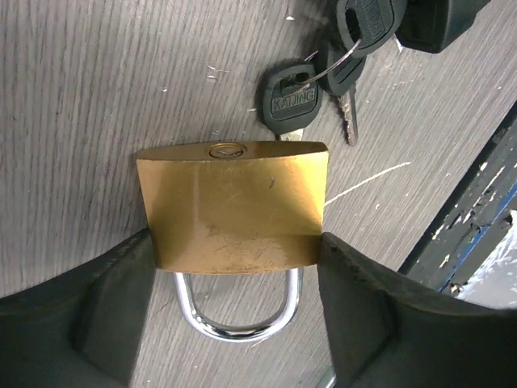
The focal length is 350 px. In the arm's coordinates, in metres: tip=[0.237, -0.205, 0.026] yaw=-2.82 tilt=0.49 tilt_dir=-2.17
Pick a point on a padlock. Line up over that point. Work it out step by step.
Padlock: pixel (231, 206)
Where the gripper would land: (232, 238)
Offset right in the image ~ -0.006 m
Offset up in the image ~ 0.027 m
Image right, in the arm's axes = (cos(yaw), sin(yaw)) = (cos(-2.82), sin(-2.82)) = (-0.949, -0.316)
Image up, in the arm's axes = (-sin(yaw), cos(yaw)) = (0.316, -0.949)
Move = offset right * image right + offset up * image up = -0.006 * (-0.949, -0.316) + 0.027 * (0.316, -0.949) = (0.014, -0.024) m
New position = tip + move = (0.237, -0.205) + (0.014, -0.024) = (0.251, -0.229) m
Length of the move = sqrt(0.014**2 + (-0.024)**2) = 0.028 m
Lined up before the move (within 0.02 m)? 0.028 >= 0.02, so no
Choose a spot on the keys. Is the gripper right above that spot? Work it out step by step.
Keys: pixel (289, 97)
Where the gripper would land: (232, 238)
Offset right in the image ~ 0.026 m
Offset up in the image ~ 0.056 m
Image right, in the arm's axes = (cos(yaw), sin(yaw)) = (cos(-2.82), sin(-2.82)) = (-0.949, -0.316)
Image up, in the arm's axes = (-sin(yaw), cos(yaw)) = (0.316, -0.949)
Move = offset right * image right + offset up * image up = 0.026 * (-0.949, -0.316) + 0.056 * (0.316, -0.949) = (-0.007, -0.061) m
New position = tip + move = (0.237, -0.205) + (-0.007, -0.061) = (0.230, -0.266) m
Length of the move = sqrt((-0.007)**2 + (-0.061)**2) = 0.061 m
Lined up (within 0.02 m)? 0.061 >= 0.02, so no
